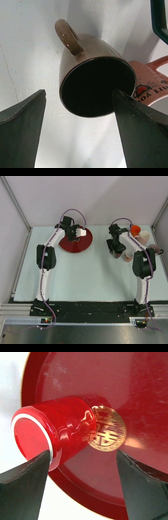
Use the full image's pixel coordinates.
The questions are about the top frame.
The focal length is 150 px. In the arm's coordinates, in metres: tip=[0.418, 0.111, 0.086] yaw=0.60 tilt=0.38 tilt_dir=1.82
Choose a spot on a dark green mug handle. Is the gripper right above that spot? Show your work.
Dark green mug handle: pixel (164, 15)
Spot straight below the gripper: (78, 91)
Error right in the picture ≈ 0.080 m
Error up in the picture ≈ 0.067 m
Picture right, in the arm's axes = (cos(yaw), sin(yaw)) = (cos(0.60), sin(0.60)) = (0.825, 0.565)
Picture up, in the arm's axes = (-sin(yaw), cos(yaw)) = (-0.565, 0.825)
Move = error right · picture right + error up · picture up = 0.080 · (0.825, 0.565) + 0.067 · (-0.565, 0.825) = (0.028, 0.100) m
Goal = tip + move = (0.418, 0.111) + (0.028, 0.100) = (0.446, 0.211) m
Length of the move = √(0.028² + 0.100²) = 0.104 m
Lined up (within 0.02 m)? 0.104 ≥ 0.02, so no
